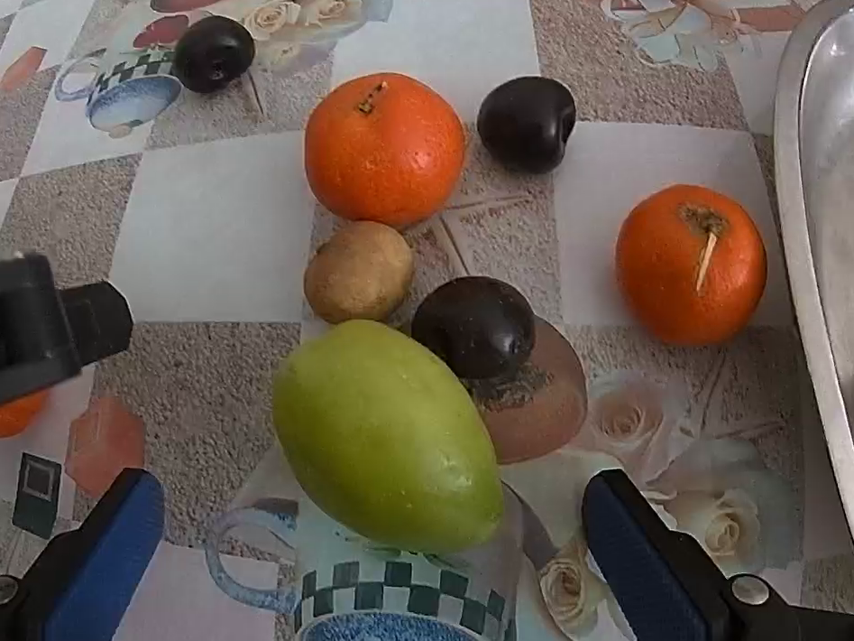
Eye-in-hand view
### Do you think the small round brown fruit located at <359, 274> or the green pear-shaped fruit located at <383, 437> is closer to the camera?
green pear-shaped fruit

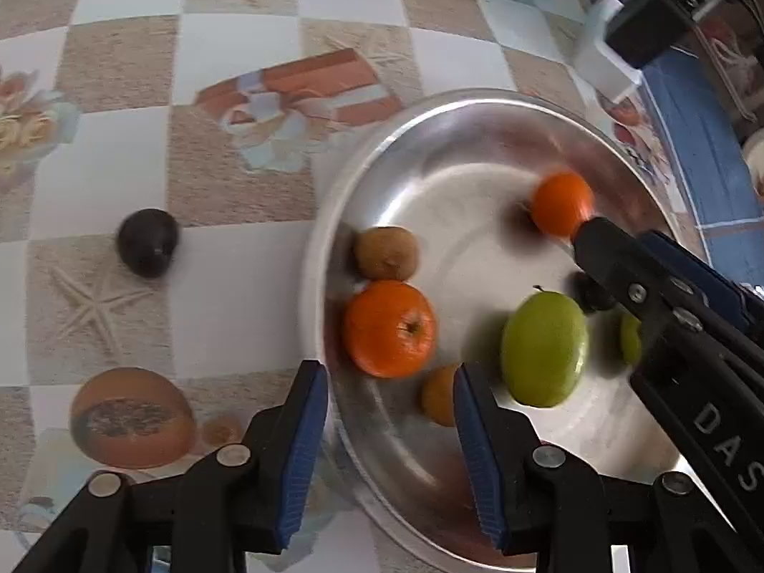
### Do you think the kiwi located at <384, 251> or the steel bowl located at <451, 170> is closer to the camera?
kiwi

